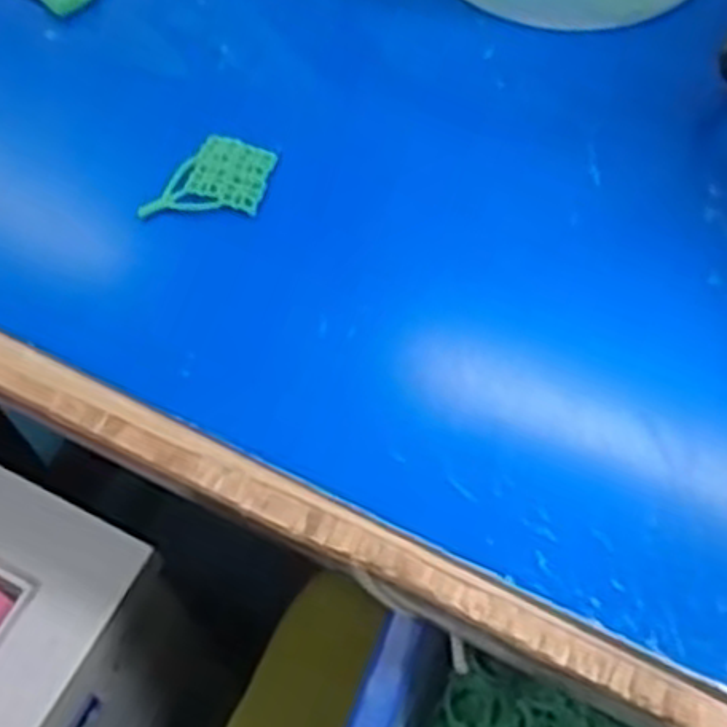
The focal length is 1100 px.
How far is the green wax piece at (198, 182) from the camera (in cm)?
35.9
